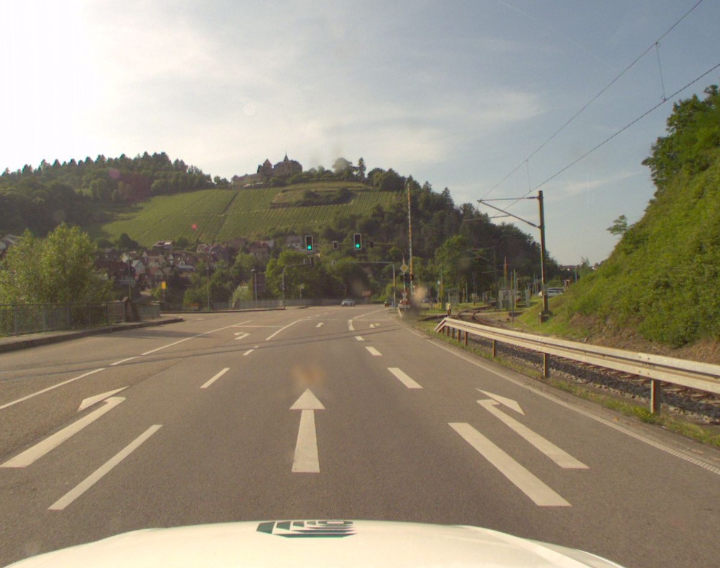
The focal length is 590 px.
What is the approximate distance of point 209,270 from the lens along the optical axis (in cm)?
6358

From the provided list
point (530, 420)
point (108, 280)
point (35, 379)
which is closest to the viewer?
point (530, 420)

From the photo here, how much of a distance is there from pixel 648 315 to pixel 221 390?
16974mm

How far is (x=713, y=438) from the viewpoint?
6.73 m

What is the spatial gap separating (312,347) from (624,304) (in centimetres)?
1239

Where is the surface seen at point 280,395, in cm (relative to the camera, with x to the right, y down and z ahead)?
(-135, 179, 943)

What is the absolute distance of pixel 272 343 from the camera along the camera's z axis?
2132cm

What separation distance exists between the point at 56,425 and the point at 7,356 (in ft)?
35.2

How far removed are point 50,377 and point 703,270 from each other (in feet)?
61.9

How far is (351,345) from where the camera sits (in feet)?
65.2

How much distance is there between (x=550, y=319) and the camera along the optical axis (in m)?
34.4

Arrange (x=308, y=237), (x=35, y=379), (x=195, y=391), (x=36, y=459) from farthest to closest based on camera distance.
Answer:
(x=308, y=237) → (x=35, y=379) → (x=195, y=391) → (x=36, y=459)

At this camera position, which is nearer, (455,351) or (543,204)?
(455,351)

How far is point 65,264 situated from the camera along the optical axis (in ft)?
89.1

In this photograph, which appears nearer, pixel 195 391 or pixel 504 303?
pixel 195 391

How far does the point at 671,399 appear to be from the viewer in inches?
374

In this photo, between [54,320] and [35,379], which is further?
[54,320]

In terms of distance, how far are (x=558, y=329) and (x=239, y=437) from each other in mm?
25298

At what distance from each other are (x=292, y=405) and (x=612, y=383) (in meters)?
6.17

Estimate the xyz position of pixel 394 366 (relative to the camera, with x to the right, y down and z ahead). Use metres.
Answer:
(0.72, 1.91, 13.92)

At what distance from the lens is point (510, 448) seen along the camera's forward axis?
623 centimetres

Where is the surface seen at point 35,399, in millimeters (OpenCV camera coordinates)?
(-5154, 1796, 8733)

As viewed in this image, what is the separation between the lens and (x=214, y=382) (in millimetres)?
10801
